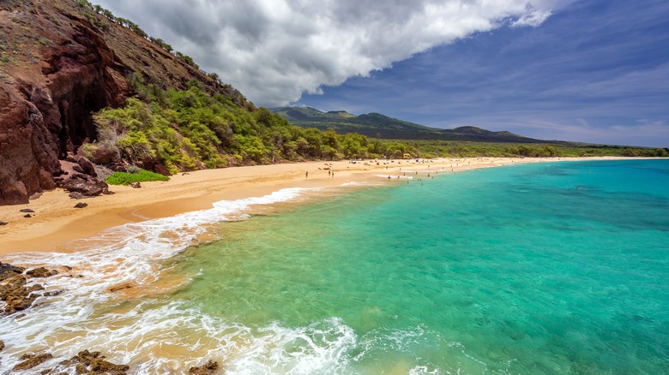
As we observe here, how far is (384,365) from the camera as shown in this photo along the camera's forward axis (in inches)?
232

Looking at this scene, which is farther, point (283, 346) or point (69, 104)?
point (69, 104)

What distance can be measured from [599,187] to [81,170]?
60291mm

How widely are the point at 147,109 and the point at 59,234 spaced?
24205 mm

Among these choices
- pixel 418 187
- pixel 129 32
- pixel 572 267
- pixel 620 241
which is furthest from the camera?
pixel 129 32

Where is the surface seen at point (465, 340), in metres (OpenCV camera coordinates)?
(3.28, 3.84, 6.81)

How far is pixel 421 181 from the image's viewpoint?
1657 inches

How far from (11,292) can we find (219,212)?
10.4 metres

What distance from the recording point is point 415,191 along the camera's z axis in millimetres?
31656

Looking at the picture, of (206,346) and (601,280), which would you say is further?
(601,280)

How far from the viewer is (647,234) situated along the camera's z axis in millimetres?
16391

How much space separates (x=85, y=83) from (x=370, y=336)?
2862 centimetres

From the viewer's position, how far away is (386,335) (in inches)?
271

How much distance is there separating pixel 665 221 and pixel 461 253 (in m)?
19.5

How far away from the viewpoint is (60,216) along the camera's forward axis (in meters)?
13.3

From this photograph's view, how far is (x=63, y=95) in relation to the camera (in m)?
19.4

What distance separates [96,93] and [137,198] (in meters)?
13.1

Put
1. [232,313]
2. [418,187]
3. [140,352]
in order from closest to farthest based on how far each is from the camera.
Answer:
[140,352], [232,313], [418,187]

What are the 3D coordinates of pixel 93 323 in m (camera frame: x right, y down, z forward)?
(-5.97, 3.36, 6.71)

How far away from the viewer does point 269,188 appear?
27547 mm

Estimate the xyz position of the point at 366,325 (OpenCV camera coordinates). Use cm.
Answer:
(86, 371, 727)

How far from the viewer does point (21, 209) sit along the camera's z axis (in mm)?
13180

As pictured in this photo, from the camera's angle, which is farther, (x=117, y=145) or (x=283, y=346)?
(x=117, y=145)
